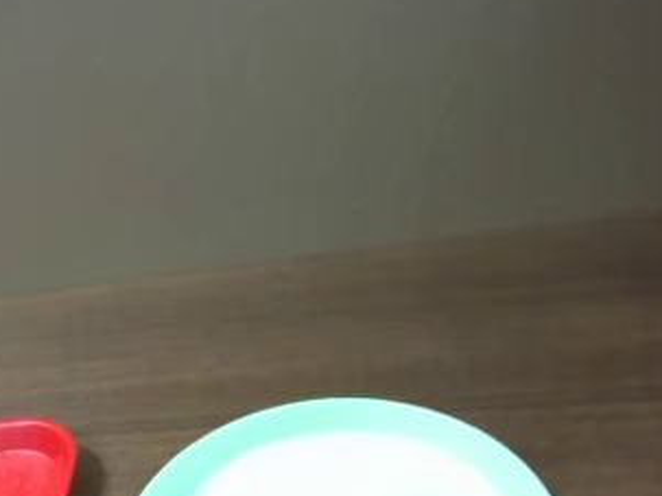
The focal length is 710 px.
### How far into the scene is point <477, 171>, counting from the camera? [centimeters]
61.5 centimeters

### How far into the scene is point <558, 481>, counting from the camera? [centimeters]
35.8 centimeters

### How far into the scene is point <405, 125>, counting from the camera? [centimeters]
59.3 centimeters

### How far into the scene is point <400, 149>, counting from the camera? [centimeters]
60.0 centimeters

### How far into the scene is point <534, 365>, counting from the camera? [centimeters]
44.9 centimeters

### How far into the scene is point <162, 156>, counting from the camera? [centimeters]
58.0 centimeters

